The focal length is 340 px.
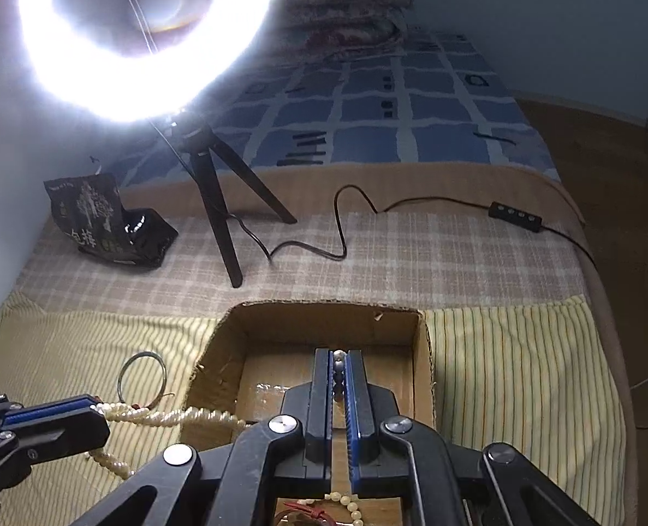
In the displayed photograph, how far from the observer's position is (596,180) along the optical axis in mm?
873

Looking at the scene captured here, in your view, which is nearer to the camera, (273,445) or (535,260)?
(273,445)

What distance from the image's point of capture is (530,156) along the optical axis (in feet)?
1.547

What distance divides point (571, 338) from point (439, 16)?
139.9 cm

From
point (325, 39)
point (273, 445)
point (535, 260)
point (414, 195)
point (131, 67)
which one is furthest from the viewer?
point (325, 39)

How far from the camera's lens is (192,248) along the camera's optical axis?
43.4 centimetres

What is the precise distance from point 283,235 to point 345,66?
69.8cm

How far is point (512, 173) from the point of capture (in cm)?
43.0

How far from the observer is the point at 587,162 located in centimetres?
94.0

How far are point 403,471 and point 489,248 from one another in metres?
0.338

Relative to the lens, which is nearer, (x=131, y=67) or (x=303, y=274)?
(x=131, y=67)

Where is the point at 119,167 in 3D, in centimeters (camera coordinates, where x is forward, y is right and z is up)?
(71.1, -51.5, 24.4)

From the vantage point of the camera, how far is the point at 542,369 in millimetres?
246

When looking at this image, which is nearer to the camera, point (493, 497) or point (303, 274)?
point (493, 497)

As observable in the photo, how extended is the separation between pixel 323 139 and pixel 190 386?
19.23 inches

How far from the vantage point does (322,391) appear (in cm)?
9.6

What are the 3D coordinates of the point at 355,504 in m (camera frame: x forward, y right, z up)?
(0.208, 0.023, -0.185)

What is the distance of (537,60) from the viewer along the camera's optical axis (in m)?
1.099

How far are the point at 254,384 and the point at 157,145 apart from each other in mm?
705

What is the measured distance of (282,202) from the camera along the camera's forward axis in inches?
18.16

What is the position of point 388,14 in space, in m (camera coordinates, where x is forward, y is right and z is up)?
(0.750, 0.177, 0.706)

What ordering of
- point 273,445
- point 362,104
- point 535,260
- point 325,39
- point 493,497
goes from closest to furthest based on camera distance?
point 493,497 → point 273,445 → point 535,260 → point 362,104 → point 325,39

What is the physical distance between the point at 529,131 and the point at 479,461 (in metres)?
0.659
